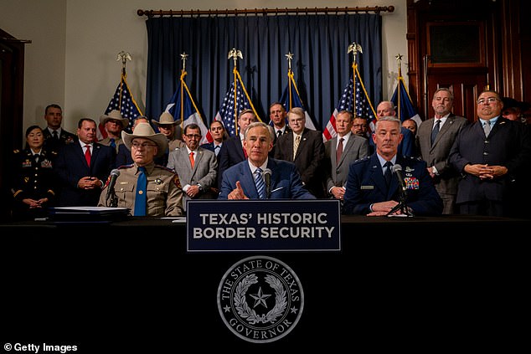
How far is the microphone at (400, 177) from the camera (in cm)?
229.4
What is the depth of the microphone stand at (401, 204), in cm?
228.3
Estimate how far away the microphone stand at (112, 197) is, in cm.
257.0
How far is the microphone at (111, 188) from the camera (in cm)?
247.3
